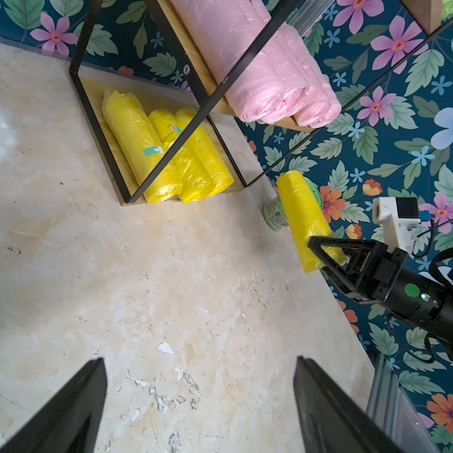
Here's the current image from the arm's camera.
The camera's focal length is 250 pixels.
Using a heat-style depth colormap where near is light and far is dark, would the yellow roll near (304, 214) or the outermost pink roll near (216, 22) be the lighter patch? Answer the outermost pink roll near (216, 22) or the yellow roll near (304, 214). the outermost pink roll
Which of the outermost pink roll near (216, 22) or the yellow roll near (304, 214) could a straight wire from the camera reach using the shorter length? the outermost pink roll
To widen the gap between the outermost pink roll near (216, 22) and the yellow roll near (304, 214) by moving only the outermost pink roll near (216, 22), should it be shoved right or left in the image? left
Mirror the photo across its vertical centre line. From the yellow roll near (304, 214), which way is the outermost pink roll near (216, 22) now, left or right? right
